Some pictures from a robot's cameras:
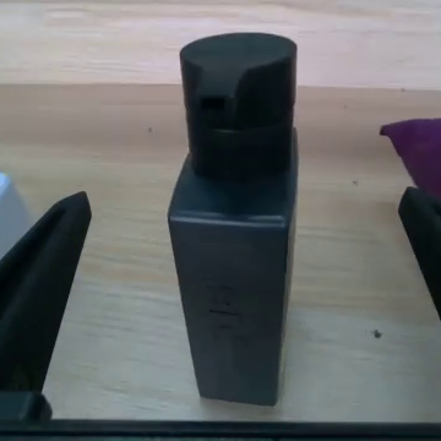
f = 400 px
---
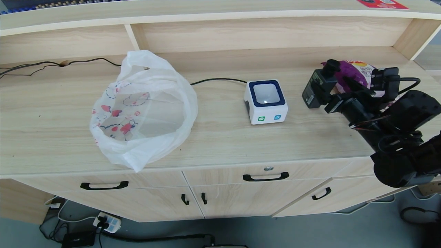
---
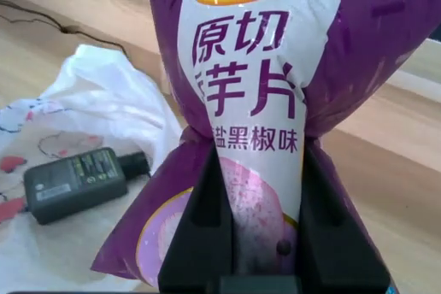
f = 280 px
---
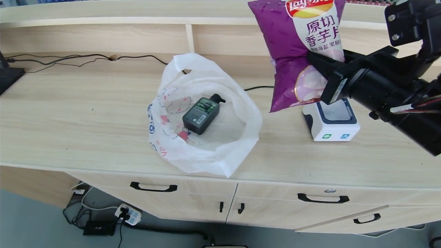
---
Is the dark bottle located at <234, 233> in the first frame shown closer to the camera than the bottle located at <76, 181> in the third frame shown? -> yes
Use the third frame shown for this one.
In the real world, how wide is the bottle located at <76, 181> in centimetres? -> 6.5
